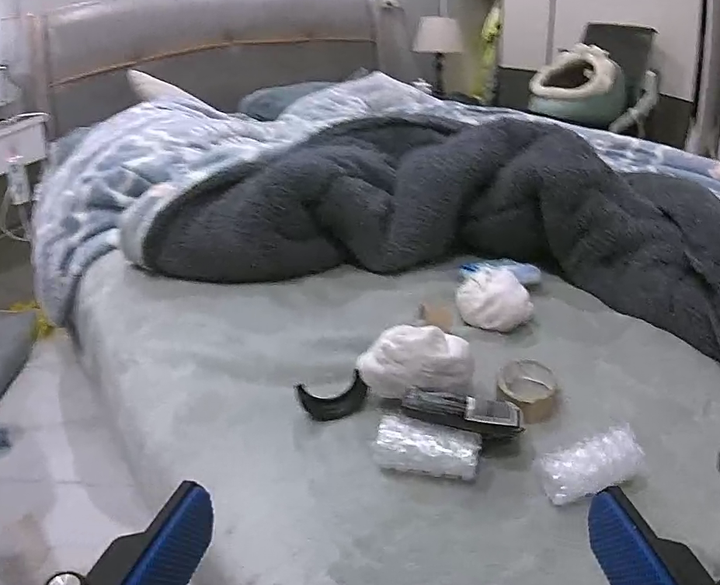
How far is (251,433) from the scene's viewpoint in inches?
12.62

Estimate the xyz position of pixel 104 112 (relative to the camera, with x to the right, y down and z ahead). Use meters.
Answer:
(-0.879, -0.641, 1.394)

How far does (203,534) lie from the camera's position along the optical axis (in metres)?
0.10

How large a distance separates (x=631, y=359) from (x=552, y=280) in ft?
0.51

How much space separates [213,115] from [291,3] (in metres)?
0.88

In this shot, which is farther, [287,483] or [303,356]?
[303,356]

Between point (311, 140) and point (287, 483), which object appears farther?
point (311, 140)

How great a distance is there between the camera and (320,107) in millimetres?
1602

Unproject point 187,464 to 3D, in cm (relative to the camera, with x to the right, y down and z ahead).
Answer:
(-12.8, 12.1, 31.6)

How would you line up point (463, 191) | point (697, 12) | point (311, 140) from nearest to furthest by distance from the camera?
point (463, 191) < point (311, 140) < point (697, 12)

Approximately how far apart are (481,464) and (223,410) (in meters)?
0.19

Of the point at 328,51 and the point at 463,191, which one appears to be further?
the point at 328,51

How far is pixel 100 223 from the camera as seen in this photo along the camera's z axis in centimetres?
69.9

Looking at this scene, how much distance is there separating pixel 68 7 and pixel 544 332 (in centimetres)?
187.3

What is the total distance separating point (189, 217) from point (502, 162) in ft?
1.18

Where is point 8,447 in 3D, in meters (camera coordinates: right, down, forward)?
(-0.854, 0.331, 0.868)

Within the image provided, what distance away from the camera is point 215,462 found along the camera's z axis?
1.004 feet

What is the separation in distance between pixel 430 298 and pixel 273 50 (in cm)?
169.7

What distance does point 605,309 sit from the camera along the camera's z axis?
1.448ft

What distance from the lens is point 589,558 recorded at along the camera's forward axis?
0.20 metres

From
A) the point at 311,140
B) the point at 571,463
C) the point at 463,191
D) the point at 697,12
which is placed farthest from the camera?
the point at 697,12

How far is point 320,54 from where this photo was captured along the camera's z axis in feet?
6.24

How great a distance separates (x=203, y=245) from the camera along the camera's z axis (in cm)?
50.5
